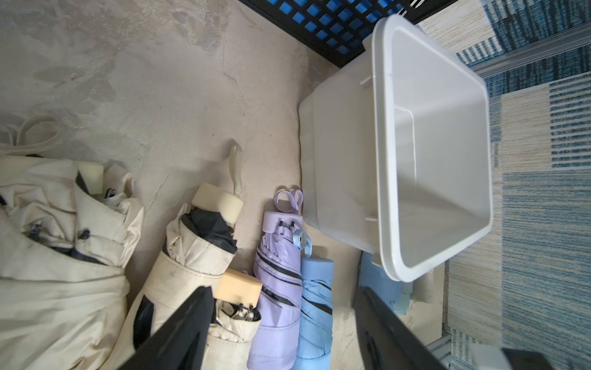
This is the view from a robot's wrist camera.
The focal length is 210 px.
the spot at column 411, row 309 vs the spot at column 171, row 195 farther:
The spot at column 411, row 309
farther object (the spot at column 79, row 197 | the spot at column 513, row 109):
The spot at column 513, row 109
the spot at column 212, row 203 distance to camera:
7.4 in
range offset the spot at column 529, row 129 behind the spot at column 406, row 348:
18.4 in
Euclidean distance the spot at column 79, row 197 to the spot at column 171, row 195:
3.1 in
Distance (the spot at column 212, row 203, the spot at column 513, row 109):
31.9 in
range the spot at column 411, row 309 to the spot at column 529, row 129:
20.8 in
